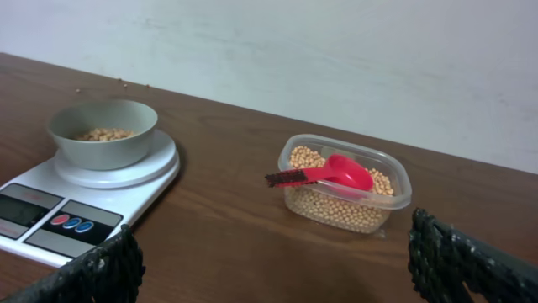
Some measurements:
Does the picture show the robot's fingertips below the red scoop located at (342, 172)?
yes
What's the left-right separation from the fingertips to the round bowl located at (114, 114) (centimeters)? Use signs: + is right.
-21.3
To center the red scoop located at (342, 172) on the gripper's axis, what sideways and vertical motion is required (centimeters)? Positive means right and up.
8.9, -8.7
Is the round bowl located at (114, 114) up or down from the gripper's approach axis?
down
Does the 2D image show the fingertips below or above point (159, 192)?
below
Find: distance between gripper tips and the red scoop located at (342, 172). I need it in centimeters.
24.6
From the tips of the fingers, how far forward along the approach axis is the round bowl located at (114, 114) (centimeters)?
29.1
